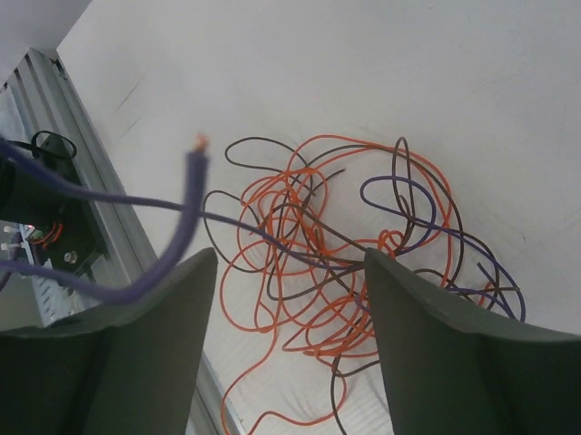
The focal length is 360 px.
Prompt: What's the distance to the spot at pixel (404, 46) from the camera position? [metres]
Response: 0.265 m

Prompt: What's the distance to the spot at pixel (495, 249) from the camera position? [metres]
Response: 0.210 m

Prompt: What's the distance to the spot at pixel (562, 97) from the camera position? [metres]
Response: 0.213 m

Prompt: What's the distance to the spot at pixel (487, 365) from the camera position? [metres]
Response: 0.056 m

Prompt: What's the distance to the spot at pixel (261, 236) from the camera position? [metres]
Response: 0.281 m

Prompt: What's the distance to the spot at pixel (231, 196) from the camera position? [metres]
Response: 0.298 m

